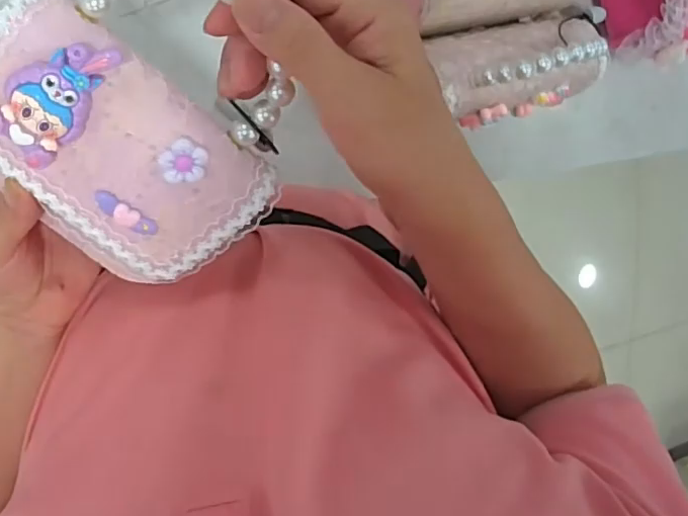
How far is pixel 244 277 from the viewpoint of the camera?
327mm

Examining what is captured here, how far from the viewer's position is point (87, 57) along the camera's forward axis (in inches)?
8.40

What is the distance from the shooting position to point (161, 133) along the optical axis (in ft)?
0.818

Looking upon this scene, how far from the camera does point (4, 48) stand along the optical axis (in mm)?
207

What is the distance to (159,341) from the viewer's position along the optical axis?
29.9 cm

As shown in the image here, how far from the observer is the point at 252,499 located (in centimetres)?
22.3

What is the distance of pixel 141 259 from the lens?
0.283 metres

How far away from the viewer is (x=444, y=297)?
1.138 feet

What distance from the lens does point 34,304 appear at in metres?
0.318
